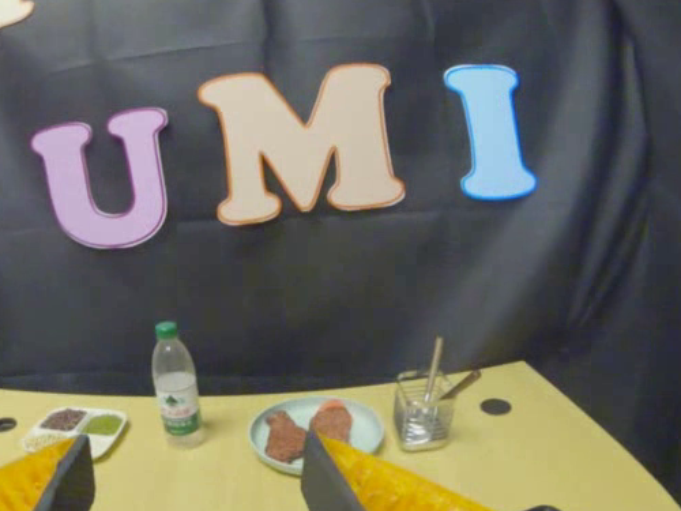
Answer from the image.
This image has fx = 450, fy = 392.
### Estimate the distance that separates pixel (451, 175) and pixel (41, 301).
A) 47.1cm
B) 92.3cm
B

### what depth is pixel (41, 301) at
A) 79.7cm
B) 49.9cm
A

### In the actual world, pixel (109, 74) is how far from pixel (79, 218)?
A) 35.7cm
B) 20.4cm
A

### Depth of pixel (109, 74) from the viewer?
A) 213.9cm
B) 126.8cm
C) 75.2cm
C

